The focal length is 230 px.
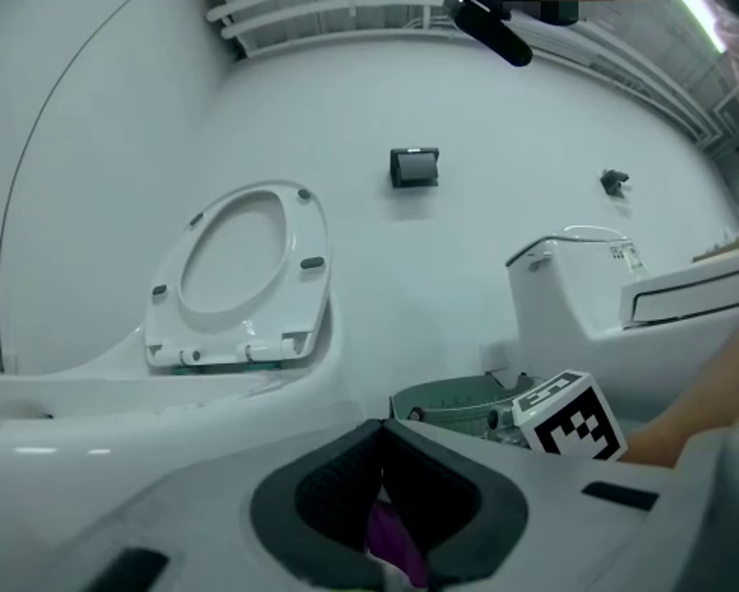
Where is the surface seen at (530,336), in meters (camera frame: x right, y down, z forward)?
(0.383, 0.095, 0.466)

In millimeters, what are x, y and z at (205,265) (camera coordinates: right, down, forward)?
(-342, -66, 420)

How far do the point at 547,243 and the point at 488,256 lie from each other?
0.356m

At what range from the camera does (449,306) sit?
0.723 m

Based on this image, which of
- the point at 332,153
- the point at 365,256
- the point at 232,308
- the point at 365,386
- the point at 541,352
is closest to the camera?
the point at 232,308

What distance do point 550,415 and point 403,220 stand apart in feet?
2.547

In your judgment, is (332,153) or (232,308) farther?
(332,153)

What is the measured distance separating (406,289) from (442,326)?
6.61 inches

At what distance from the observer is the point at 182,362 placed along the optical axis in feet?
0.966

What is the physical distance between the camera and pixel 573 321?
0.333m

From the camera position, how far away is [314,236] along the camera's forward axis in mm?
383

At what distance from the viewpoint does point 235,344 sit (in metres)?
0.311

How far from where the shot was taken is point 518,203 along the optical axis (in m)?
0.804

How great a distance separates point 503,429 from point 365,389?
55.7 centimetres

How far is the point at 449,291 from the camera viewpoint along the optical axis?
0.735 m

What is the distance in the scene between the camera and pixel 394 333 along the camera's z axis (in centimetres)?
71.0

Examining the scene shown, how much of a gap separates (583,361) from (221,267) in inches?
27.97

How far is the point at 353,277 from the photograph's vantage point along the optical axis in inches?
29.97

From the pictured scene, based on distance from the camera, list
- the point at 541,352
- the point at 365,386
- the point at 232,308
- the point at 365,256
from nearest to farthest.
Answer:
the point at 232,308 < the point at 541,352 < the point at 365,386 < the point at 365,256

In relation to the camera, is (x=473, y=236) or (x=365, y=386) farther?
(x=473, y=236)

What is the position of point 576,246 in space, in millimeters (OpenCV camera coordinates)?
(476, -122, 412)

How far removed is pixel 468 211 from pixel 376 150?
46.5cm

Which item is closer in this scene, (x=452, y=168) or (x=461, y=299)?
(x=461, y=299)
